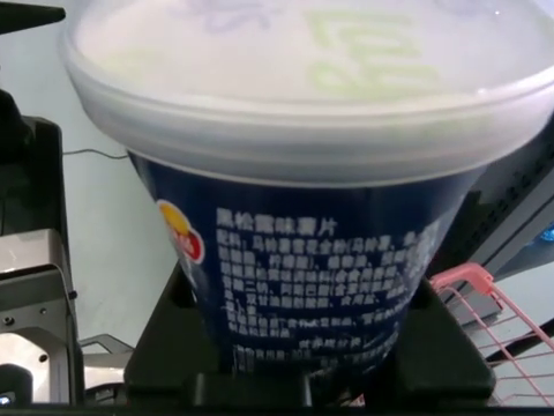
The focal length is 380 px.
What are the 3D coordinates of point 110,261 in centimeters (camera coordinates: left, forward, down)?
(58.9, 128.9, 18.9)

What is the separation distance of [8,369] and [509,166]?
0.56 meters

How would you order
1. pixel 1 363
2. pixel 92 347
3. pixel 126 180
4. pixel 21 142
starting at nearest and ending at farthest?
1. pixel 1 363
2. pixel 21 142
3. pixel 92 347
4. pixel 126 180

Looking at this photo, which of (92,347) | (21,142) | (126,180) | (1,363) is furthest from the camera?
(126,180)

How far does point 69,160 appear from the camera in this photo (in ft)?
5.17

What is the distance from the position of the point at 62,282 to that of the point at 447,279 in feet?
1.59

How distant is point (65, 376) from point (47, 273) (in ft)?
0.36

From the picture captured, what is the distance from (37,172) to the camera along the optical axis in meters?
0.46

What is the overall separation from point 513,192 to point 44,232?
1.781ft

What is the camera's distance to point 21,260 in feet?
1.25

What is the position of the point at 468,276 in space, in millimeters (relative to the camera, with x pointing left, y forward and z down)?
(-264, 540, 96)

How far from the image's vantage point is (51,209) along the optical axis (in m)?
0.43

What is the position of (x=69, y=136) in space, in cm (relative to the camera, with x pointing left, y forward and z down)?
(92.9, 162.3, -31.7)

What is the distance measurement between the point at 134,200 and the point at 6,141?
1018 millimetres

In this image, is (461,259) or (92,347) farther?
(92,347)

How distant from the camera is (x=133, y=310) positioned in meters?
1.19

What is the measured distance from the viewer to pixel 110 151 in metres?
1.57

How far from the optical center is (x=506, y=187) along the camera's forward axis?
1.483ft

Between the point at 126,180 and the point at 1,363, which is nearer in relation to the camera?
the point at 1,363

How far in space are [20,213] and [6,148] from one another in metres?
0.09

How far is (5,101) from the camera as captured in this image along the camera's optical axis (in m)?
0.42

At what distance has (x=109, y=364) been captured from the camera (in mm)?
862

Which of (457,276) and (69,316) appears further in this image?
(457,276)
